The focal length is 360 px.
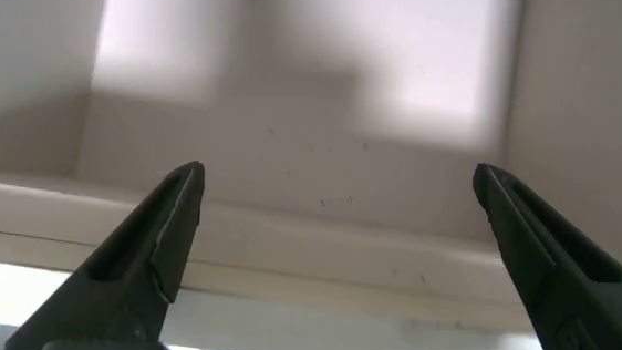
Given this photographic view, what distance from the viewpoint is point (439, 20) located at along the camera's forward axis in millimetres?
275

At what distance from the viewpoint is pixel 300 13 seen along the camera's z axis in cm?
27.4

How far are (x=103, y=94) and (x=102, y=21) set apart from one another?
0.054 metres

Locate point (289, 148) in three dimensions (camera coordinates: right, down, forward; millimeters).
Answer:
(-16, -20, 275)

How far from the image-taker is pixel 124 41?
271 millimetres

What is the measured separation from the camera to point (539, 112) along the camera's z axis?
24.4 cm

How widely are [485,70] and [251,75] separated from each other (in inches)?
7.02

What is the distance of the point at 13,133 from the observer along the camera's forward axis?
21.3 centimetres

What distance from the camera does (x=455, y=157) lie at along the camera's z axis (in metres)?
0.275

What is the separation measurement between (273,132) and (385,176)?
0.300 ft

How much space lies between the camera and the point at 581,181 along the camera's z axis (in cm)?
19.9

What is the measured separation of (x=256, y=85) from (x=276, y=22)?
0.050m

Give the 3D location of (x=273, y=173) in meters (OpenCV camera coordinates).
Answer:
(-0.028, -0.001, 0.274)

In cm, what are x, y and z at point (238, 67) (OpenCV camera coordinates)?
(-5.5, -8.1, 27.4)

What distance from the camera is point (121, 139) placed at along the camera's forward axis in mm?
272

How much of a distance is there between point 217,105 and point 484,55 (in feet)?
0.678

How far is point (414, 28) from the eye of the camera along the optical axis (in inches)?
10.82

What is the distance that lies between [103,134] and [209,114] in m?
0.081
